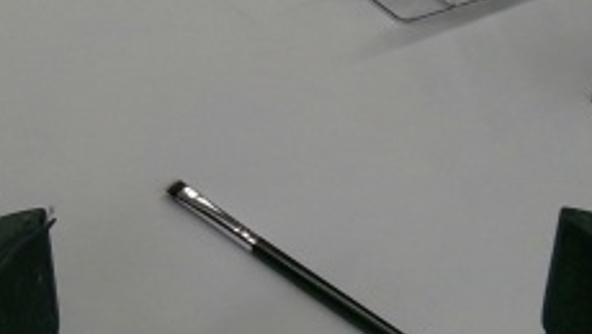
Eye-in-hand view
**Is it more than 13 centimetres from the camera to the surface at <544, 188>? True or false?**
true

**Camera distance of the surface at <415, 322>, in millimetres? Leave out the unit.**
213

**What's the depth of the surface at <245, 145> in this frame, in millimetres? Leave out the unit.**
267

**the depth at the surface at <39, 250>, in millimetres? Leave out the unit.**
84

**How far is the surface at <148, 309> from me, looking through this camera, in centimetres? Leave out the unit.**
19.9

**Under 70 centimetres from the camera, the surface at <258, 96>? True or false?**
true

